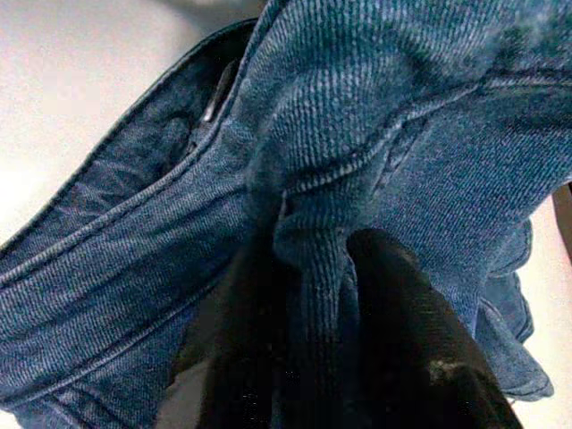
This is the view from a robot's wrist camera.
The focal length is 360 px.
Find the real distance, not the image one, between pixel x=182, y=309 and pixel x=399, y=272. Give it in millimeters. -> 60 mm
Find the real distance, not the image one, between pixel x=398, y=163 and pixel x=182, y=208. Give it in millimeters. -> 56 mm
Find the real distance, not the image one, between pixel x=441, y=237 and pixel x=272, y=114. Give it in millimeters. -> 66 mm
checking depth order, pixel x=182, y=208 or pixel x=272, y=114 nearer the camera? -> pixel x=272, y=114
Please tell me whether pixel x=537, y=14 or pixel x=182, y=309 is farther from the camera. -> pixel x=182, y=309
Pixel x=398, y=163 is how far from the camera in millimeters? -> 86 mm
When you look at this picture and think about how far things are from the camera, which would you say is nearer, pixel x=441, y=237 or pixel x=399, y=272? -> pixel x=399, y=272
